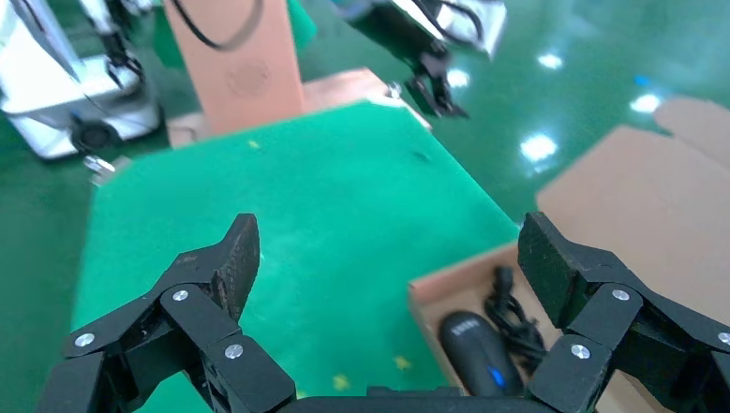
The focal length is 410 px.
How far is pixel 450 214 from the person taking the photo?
0.56 meters

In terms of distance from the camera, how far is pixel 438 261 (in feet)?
1.69

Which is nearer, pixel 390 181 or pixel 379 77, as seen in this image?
pixel 390 181

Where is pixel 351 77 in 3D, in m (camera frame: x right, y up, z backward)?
(-0.059, 0.581, -1.834)

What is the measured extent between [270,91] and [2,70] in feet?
3.30

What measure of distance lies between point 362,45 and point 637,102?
4.200ft

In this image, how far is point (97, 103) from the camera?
166.5 cm

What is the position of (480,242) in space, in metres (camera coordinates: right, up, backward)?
(0.150, -0.046, -0.531)

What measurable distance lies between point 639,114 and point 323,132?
1.50 metres

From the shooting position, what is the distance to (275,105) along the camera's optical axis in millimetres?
1481

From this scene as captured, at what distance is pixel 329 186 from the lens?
0.62m

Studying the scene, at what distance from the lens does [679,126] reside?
37.4cm

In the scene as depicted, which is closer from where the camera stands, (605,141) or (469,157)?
(605,141)

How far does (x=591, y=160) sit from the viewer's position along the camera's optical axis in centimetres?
42.3

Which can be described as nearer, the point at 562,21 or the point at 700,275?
the point at 700,275

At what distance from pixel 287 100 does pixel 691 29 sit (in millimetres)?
2076

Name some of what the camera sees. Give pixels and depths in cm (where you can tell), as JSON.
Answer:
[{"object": "cable", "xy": [513, 309]}, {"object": "mouse", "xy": [480, 356], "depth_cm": 39.3}, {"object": "box", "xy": [434, 290], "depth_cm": 44.8}]

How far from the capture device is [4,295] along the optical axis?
51.74 inches
